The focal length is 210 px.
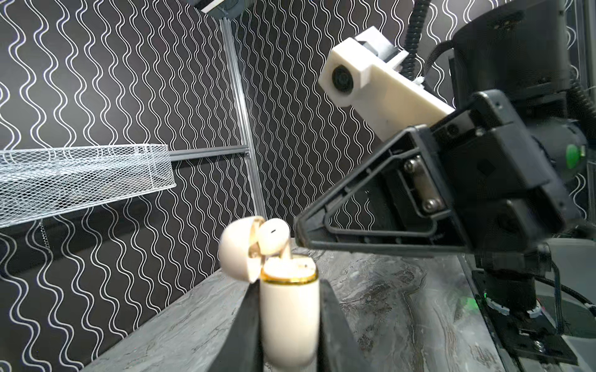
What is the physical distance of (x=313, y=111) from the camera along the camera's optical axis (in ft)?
2.657

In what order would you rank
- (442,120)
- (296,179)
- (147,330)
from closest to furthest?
(442,120)
(147,330)
(296,179)

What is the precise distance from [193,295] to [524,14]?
2.521 ft

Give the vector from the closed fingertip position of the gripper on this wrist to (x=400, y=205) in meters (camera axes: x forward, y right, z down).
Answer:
(0.022, 0.061, -0.034)

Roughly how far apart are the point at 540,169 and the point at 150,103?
820 mm

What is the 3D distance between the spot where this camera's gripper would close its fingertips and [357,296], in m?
0.463

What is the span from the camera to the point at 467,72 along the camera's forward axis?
0.151 metres

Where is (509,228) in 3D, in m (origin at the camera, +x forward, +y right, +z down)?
(0.087, 0.091, 0.022)

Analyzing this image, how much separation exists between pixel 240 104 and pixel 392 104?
3.026 ft

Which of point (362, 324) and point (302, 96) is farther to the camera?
point (302, 96)

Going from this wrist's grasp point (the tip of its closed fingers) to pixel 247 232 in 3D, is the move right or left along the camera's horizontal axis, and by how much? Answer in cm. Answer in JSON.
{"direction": "left", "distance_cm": 1.7}

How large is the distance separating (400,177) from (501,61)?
0.105m

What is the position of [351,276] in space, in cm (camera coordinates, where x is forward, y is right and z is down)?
(55.3, 15.5, 25.5)

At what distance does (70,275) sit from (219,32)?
0.939 m

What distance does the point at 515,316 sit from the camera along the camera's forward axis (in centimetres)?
33.8

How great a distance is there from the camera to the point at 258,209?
1.015m

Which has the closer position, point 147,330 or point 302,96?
point 147,330

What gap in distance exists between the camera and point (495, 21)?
0.436ft

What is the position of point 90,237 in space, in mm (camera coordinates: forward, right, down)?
(497, -483, 142)

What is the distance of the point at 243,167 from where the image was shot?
3.203 feet

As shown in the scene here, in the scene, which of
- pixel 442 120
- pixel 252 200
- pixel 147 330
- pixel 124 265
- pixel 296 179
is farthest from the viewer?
pixel 252 200

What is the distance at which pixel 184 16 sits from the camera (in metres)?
0.789

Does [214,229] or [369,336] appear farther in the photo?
[214,229]

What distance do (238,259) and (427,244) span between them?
0.090 metres

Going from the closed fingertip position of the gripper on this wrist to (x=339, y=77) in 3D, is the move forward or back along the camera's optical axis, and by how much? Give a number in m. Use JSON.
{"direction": "forward", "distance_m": 0.053}

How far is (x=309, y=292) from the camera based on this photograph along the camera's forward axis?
0.072 metres

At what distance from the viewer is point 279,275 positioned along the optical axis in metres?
0.074
